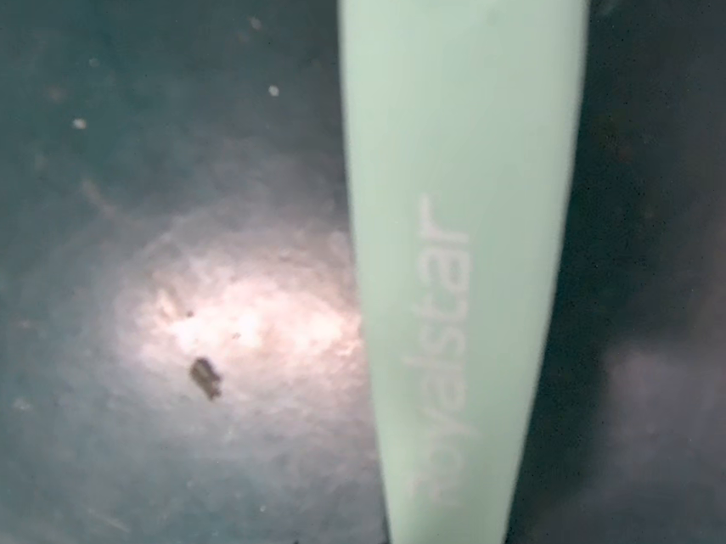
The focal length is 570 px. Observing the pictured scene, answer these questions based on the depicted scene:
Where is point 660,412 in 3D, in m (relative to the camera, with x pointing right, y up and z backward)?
(0.040, -0.017, -0.072)

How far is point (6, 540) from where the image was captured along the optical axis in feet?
0.40

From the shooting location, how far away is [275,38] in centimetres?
6.2

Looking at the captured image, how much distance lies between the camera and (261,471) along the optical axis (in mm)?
96

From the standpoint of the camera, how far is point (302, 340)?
8.1cm

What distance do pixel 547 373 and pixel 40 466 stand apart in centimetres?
8.9

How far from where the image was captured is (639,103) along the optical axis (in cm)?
5.5

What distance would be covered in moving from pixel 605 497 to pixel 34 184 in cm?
8.8

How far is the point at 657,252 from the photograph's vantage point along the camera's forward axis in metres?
0.06

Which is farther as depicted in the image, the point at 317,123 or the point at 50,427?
the point at 50,427

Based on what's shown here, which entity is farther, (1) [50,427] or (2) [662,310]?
(1) [50,427]

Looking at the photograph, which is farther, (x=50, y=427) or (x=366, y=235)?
(x=50, y=427)

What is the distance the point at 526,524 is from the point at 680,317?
41 millimetres

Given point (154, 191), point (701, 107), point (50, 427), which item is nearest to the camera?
point (701, 107)

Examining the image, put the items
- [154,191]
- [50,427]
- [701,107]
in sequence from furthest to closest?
[50,427], [154,191], [701,107]

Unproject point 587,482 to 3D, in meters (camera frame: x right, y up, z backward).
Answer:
(0.033, -0.029, -0.081)

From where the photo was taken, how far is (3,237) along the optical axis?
0.09 meters

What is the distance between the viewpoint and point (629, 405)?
0.07 m

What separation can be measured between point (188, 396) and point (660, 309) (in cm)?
6.9

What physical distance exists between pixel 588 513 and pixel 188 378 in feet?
0.21

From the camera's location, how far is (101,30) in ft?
0.22

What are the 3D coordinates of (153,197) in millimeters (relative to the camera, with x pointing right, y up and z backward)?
(-26, 9, -76)
